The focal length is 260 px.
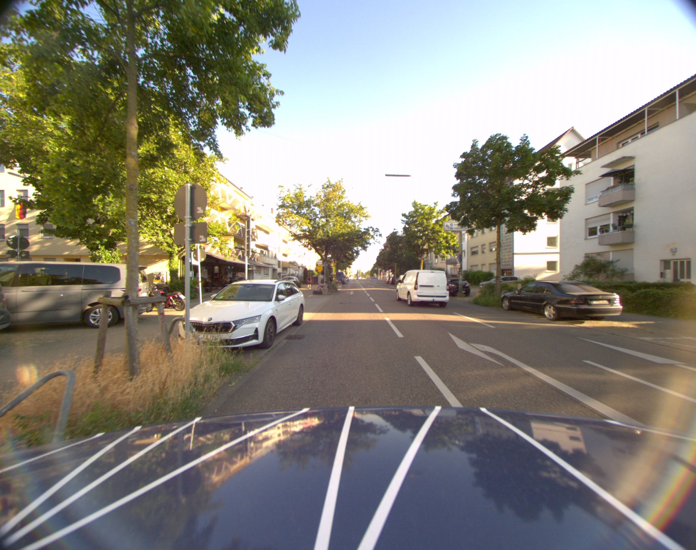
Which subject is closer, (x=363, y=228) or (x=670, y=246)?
(x=670, y=246)

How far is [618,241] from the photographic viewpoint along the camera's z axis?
55.7 ft

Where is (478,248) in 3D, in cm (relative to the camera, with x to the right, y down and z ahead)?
(1922, -390, 3733)

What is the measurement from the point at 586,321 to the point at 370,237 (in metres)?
20.7

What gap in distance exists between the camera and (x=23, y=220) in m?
20.9

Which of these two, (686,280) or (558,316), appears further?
(686,280)

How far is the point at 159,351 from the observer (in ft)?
11.3

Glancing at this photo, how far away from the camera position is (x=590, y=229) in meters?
21.9

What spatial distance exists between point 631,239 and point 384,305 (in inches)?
700

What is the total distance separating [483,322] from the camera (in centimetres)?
875

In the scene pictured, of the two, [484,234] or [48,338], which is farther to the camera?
[484,234]

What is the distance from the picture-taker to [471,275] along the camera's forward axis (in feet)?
119

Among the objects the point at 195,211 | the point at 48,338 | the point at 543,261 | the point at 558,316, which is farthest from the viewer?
the point at 543,261

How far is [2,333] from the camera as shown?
18.2ft

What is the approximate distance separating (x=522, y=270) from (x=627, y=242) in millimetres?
11493

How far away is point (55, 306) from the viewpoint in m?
6.87

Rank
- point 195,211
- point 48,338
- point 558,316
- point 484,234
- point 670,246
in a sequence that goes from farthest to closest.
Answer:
point 484,234, point 670,246, point 558,316, point 48,338, point 195,211

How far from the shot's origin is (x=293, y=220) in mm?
23938

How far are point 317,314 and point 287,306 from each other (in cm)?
453

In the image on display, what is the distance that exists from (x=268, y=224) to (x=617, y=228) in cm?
3731

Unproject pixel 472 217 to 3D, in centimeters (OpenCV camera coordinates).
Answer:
(709, -324, 1444)

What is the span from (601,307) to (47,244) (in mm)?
34658

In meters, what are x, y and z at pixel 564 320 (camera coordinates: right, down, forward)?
(8.06, 1.68, 9.36)
